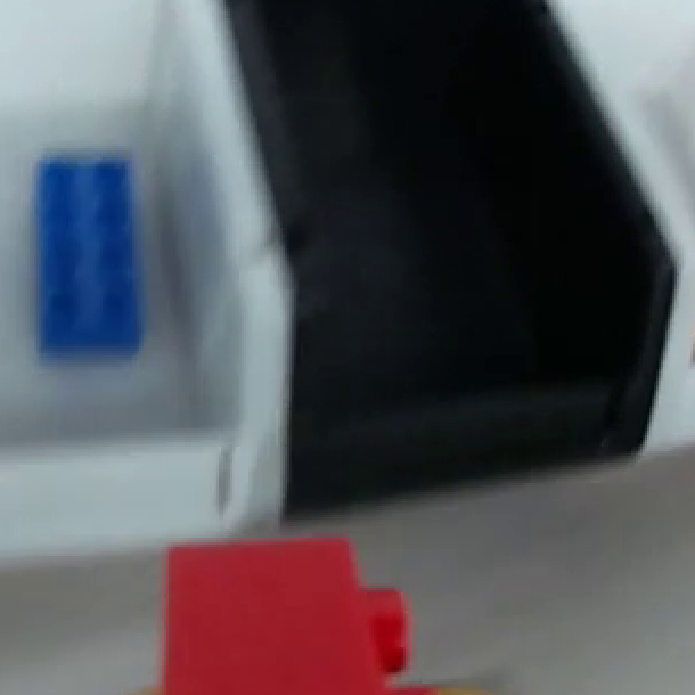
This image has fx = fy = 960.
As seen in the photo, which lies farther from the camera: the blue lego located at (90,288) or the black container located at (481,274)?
black container
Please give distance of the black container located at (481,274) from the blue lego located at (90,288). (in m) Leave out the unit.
0.141
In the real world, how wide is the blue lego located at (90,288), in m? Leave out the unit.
0.031
